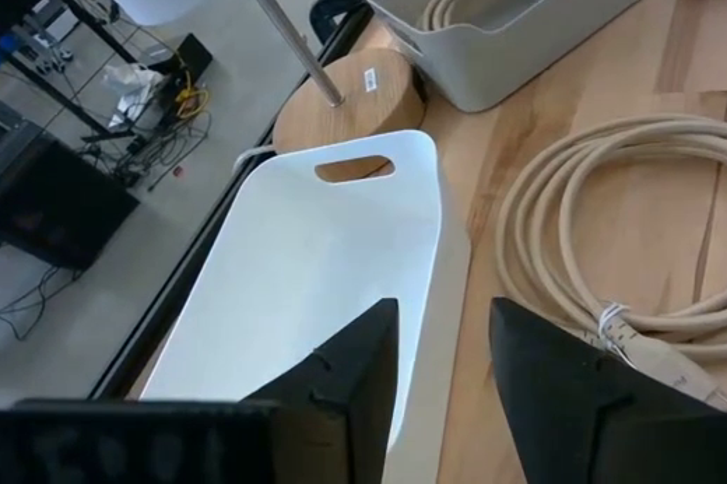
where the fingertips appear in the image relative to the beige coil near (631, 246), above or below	below
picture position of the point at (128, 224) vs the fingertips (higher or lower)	higher
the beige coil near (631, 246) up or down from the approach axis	down
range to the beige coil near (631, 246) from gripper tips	0.178 meters
